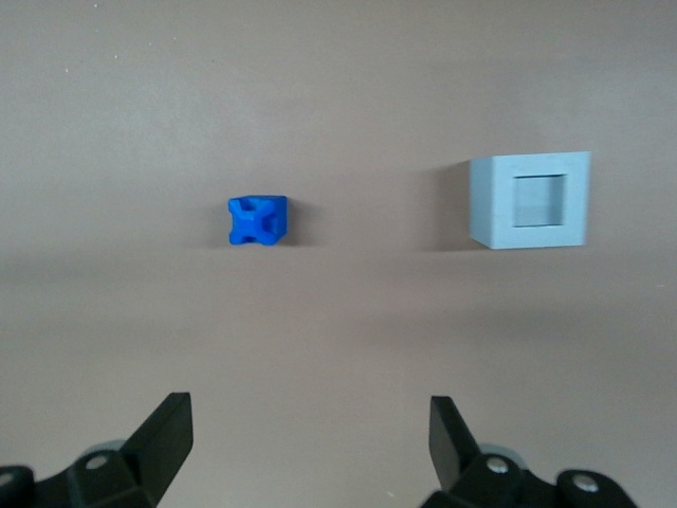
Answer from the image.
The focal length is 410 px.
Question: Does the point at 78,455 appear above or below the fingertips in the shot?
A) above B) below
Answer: B

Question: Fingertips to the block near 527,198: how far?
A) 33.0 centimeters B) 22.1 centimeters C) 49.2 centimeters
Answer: A

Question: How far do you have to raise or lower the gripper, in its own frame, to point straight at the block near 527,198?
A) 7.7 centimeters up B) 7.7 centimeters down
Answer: A

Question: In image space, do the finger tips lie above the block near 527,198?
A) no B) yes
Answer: A

